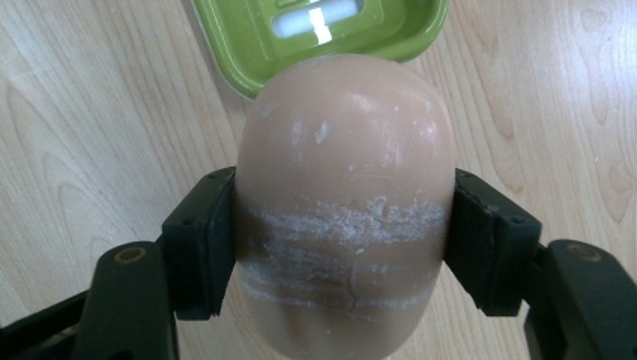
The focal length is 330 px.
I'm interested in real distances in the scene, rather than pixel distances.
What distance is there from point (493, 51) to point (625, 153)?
0.330 ft

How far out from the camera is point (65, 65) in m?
0.140

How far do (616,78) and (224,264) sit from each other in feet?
0.729

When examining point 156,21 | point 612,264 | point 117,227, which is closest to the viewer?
point 612,264

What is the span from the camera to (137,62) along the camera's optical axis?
14.3cm

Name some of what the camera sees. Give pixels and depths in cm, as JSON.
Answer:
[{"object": "beige oval soap bar", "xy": [346, 150], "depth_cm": 6.4}, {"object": "dish", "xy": [248, 38], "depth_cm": 13.3}]

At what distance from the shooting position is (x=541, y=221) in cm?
18.9

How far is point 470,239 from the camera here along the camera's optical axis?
3.01 inches

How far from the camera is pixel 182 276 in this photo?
65 mm

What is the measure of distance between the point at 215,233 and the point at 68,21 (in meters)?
0.134

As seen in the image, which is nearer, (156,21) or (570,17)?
(156,21)

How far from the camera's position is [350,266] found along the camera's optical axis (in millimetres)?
68

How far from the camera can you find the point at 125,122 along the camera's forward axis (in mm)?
148

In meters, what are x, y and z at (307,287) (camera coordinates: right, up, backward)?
(-0.002, -0.023, -0.071)

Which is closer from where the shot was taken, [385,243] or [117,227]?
[385,243]

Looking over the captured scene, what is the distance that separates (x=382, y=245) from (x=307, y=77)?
0.038 metres

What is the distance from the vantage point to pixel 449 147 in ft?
0.239

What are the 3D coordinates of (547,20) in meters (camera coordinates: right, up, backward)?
(0.116, 0.081, -0.164)
